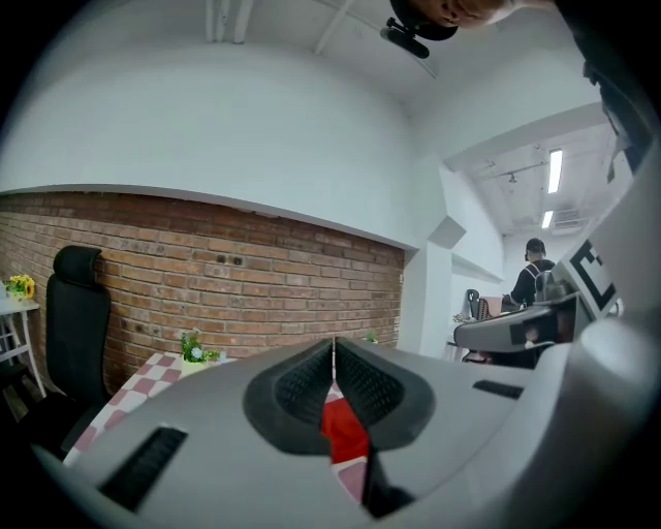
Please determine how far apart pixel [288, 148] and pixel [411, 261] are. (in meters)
~1.035 meters
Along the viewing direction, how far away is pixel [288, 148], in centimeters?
Estimated at 60.8 centimeters.
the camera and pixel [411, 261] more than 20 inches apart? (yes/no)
yes
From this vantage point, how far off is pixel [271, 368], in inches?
Roughly 2.5 inches from the viewpoint.
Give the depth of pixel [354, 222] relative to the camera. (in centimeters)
It's 75.1 centimeters away.
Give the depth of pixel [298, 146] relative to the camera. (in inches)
Looks like 24.9 inches.
